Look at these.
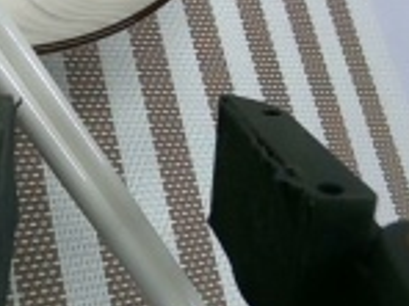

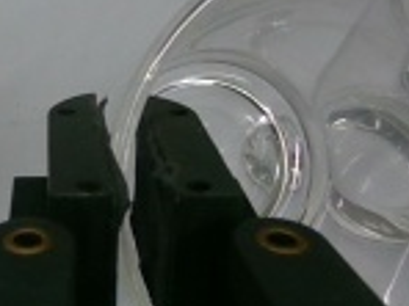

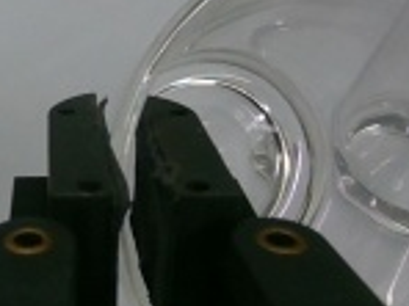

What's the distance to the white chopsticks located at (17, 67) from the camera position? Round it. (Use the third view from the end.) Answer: 0.09 m
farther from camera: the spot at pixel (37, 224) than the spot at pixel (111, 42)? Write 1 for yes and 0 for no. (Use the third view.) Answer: 0
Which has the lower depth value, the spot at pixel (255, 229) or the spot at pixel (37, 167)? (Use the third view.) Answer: the spot at pixel (255, 229)
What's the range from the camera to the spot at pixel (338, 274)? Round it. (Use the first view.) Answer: 0.08 m
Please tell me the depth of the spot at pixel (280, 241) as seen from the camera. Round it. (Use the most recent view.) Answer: 0.08 m
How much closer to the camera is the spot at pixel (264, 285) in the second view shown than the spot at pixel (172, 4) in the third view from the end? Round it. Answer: 0.11 m
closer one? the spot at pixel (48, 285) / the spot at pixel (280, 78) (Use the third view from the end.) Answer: the spot at pixel (48, 285)
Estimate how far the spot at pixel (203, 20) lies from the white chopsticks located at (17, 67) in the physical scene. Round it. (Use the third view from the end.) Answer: 0.10 m
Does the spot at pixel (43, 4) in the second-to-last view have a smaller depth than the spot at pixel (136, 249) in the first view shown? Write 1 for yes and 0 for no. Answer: 0
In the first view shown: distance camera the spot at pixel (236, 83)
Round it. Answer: 0.19 m
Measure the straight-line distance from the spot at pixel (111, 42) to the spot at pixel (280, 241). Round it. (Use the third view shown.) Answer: 0.21 m
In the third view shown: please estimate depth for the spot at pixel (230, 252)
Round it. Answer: 0.08 m
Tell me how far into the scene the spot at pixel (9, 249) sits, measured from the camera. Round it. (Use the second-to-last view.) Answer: 0.07 m
